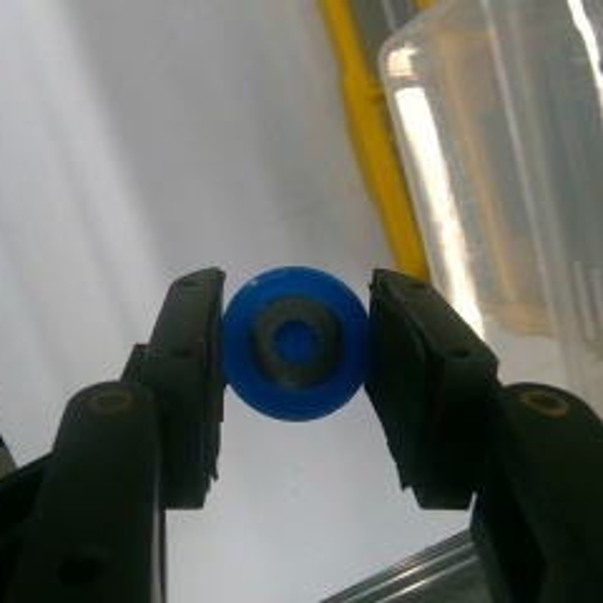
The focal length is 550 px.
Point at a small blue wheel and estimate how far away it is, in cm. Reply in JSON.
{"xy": [295, 320], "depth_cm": 10.3}
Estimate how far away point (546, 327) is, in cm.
24.8
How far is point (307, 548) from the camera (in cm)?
40.8
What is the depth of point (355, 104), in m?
0.338
